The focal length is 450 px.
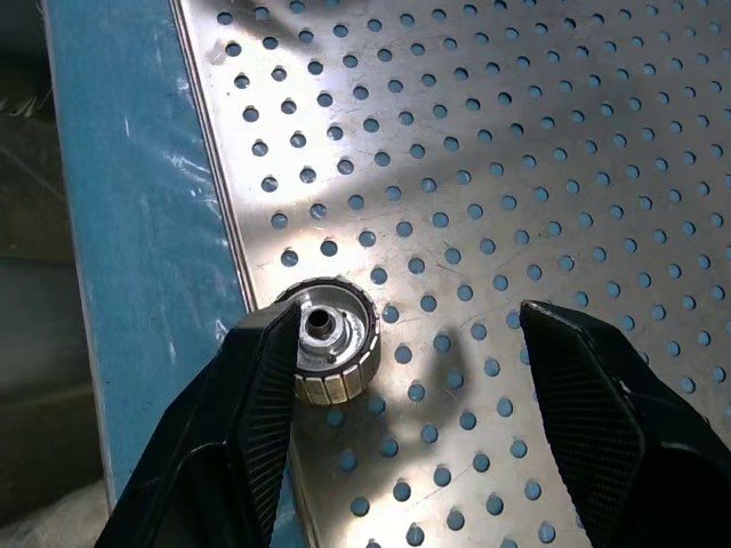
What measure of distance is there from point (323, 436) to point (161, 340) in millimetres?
64

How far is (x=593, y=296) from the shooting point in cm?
17.6

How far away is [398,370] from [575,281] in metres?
0.08

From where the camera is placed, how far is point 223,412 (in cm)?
6.5

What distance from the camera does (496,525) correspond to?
15.2 centimetres

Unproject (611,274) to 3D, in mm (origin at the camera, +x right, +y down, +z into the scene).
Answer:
(100, -1, 179)

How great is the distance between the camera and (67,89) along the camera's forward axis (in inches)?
6.79

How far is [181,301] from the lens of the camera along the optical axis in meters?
0.15

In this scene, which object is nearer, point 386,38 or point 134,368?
point 134,368

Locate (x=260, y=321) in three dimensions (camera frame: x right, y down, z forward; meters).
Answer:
(-0.019, 0.009, 0.087)

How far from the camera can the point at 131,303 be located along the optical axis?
15.4 cm

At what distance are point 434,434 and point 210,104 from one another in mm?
148

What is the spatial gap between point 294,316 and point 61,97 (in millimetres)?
147

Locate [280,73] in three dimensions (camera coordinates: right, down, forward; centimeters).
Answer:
(-3.3, -8.2, 18.1)

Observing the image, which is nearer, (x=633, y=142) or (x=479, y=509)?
(x=479, y=509)

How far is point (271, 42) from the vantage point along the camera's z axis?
0.596 feet

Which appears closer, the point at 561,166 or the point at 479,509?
the point at 479,509

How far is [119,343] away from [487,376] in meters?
0.13

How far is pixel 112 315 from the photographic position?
15.2 centimetres

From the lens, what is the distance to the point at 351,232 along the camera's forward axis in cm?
16.8

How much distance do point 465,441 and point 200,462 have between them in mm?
117
